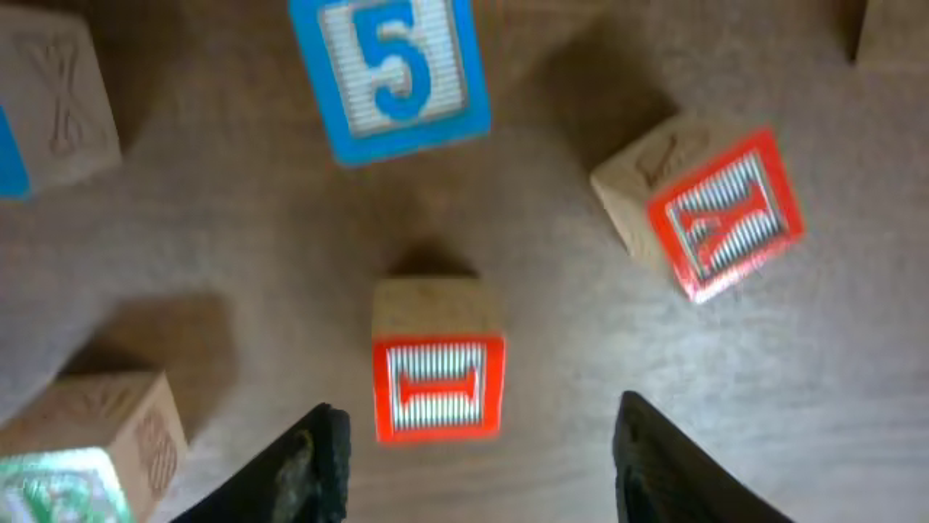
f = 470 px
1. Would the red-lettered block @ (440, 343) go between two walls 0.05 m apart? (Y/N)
Y
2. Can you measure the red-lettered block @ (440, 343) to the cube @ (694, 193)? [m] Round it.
0.06 m
